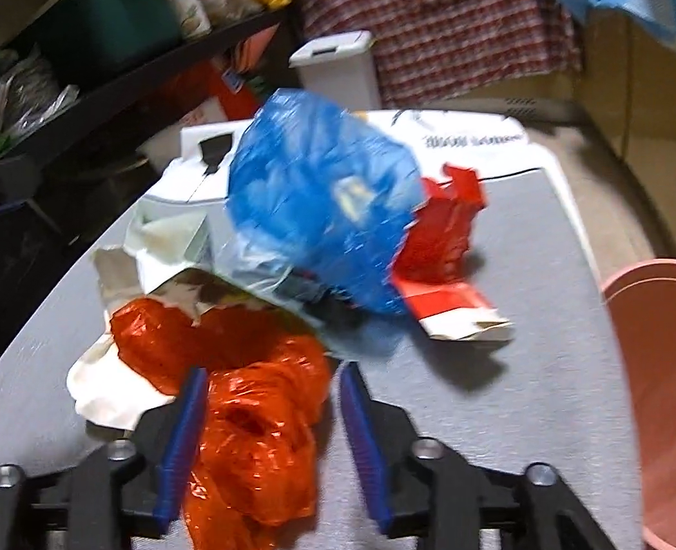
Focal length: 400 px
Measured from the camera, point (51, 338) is 0.27 m away.
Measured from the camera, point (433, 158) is 0.37 m away.
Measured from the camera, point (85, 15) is 0.38 m away.
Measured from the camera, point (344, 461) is 0.18 m away.
